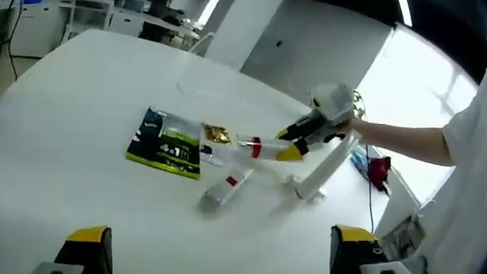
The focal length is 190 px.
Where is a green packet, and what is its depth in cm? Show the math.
Position in the image: (166, 142)
Edge pixels: (136, 132), (199, 152)
Size in the image = √((199 − 136)² + (152 − 132)²) = 66 px
Real size ≈ 11.5 cm
Depth = focal length × real size ÷ size in the image = 190 × 11.5 ÷ 66 = 33.1 cm
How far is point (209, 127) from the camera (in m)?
0.417
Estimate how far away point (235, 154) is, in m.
0.387
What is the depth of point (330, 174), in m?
0.281
